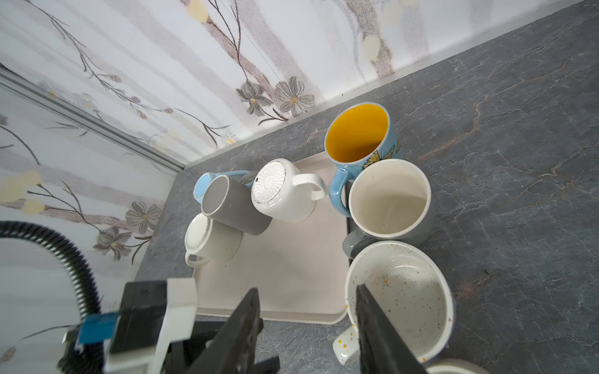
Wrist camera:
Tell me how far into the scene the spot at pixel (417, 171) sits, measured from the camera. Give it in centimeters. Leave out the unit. 21.0
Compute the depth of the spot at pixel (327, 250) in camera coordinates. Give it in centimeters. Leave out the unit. 33.8
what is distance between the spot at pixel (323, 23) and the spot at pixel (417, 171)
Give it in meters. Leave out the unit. 0.331
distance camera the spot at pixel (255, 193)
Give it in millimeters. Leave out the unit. 355
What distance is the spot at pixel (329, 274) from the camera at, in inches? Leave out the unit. 12.6
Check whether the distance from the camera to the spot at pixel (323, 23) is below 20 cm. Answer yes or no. no
